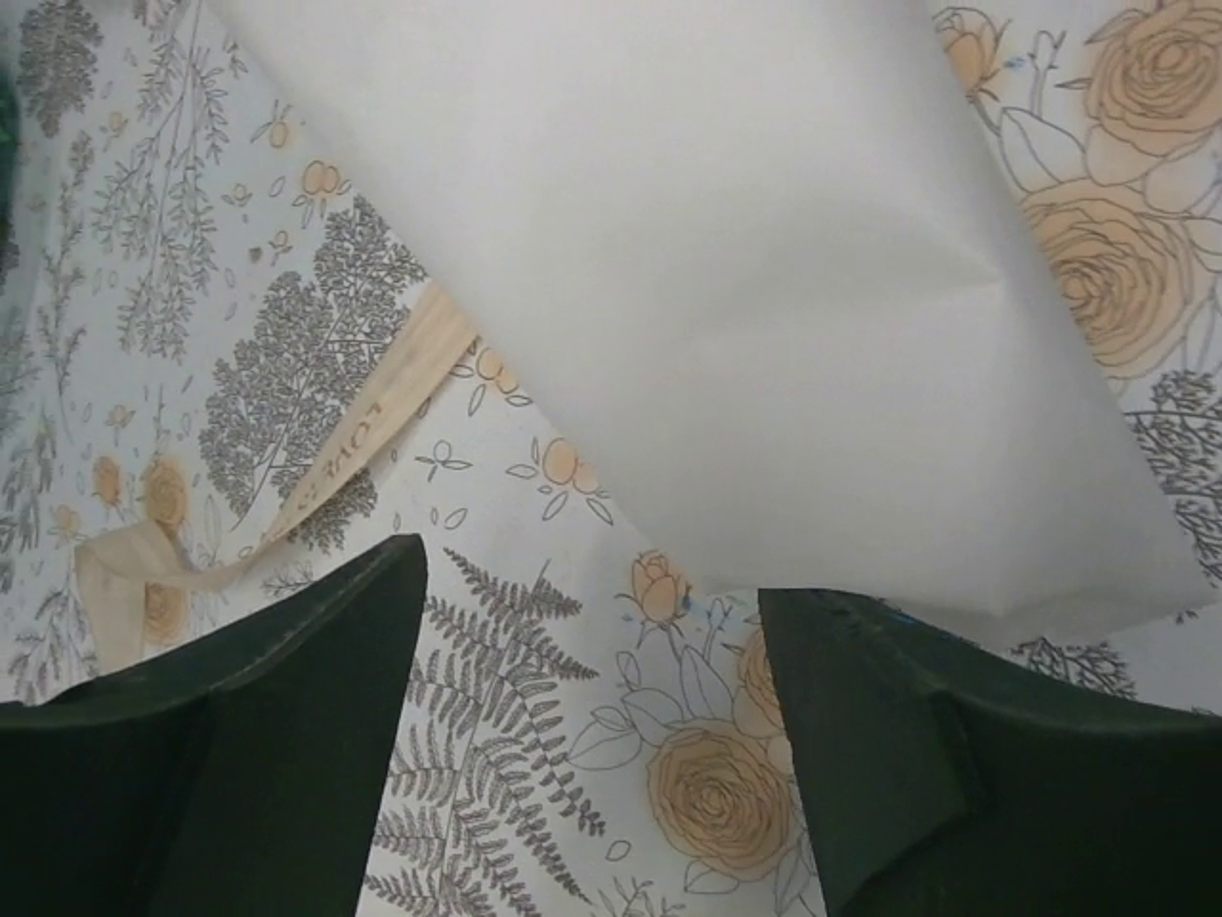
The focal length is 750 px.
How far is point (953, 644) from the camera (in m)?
0.092
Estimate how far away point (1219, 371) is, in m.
0.142
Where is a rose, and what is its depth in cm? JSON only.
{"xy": [718, 801], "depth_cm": 19.4}
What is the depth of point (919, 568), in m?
0.116
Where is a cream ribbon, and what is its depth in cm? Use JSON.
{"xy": [128, 558], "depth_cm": 28.2}
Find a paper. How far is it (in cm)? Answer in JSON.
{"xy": [728, 220], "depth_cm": 10.7}
